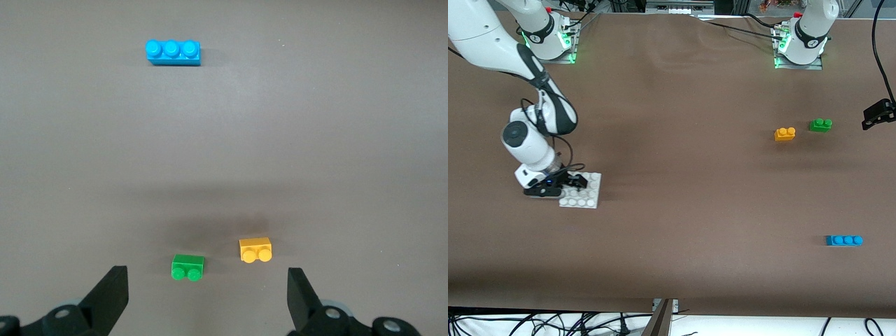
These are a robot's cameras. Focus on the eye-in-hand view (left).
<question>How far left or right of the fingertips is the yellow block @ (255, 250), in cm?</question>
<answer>About 7 centimeters to the right.</answer>
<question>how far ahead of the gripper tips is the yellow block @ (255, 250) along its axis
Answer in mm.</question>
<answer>Approx. 369 millimeters.</answer>
